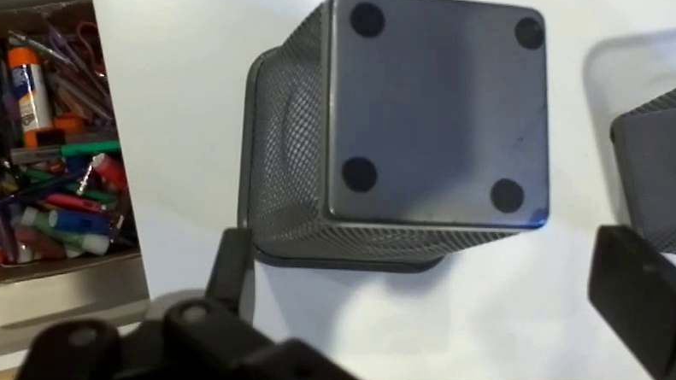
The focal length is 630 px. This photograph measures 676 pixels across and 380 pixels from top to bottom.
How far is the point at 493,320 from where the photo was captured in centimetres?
30.4

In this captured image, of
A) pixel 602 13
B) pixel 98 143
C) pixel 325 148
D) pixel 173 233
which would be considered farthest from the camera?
pixel 98 143

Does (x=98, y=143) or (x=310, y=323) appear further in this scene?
(x=98, y=143)

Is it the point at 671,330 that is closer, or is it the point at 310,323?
the point at 671,330

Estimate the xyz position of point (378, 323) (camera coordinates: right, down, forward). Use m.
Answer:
(0.018, 0.062, 0.292)

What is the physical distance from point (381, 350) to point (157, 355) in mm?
193

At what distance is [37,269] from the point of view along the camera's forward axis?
0.563m

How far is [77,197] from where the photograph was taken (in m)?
0.584

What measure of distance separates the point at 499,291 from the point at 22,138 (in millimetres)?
478

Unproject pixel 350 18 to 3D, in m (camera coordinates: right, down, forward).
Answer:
(0.003, -0.048, 0.175)

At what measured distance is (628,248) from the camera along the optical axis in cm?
14.6

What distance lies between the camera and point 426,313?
11.71 inches

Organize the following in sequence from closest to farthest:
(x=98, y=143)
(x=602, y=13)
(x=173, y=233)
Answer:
(x=173, y=233) → (x=602, y=13) → (x=98, y=143)

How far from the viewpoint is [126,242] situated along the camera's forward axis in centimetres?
60.7

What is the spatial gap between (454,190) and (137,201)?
0.512 feet

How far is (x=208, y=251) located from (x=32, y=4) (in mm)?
399

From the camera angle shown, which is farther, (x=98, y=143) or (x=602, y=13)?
(x=98, y=143)

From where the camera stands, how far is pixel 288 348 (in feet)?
0.319

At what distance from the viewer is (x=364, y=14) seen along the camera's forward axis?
0.576 ft

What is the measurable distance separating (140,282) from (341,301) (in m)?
0.403

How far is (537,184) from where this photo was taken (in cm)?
18.2

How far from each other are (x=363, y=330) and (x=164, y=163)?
0.119 meters

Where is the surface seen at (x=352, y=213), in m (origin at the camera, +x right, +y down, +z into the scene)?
(0.004, 0.006, 0.168)
